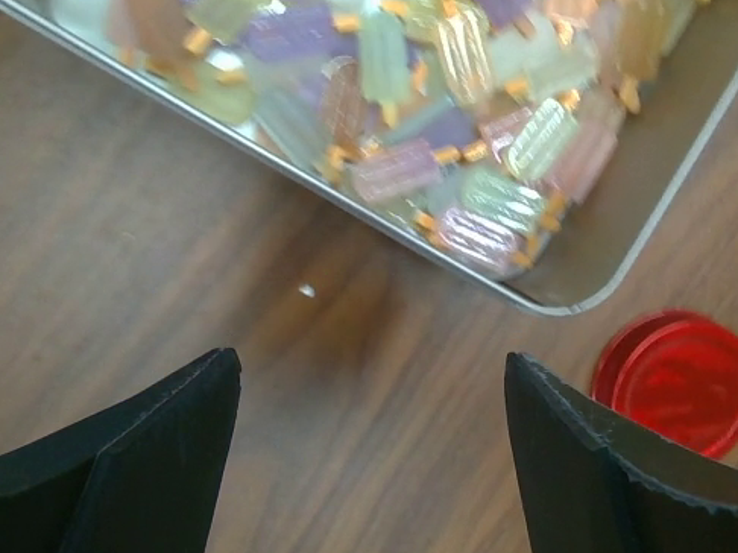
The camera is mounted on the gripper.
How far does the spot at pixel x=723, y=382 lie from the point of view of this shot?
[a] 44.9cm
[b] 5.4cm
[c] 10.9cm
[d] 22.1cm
d

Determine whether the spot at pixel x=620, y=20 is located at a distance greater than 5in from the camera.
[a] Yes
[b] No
a

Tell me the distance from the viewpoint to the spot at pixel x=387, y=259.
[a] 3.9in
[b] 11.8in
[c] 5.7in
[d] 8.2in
d

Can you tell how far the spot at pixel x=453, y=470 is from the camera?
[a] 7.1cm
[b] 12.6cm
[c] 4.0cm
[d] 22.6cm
d

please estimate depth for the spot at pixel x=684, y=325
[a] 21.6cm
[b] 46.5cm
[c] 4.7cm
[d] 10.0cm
a

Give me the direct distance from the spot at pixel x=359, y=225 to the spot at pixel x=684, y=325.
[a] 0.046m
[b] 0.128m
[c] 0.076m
b

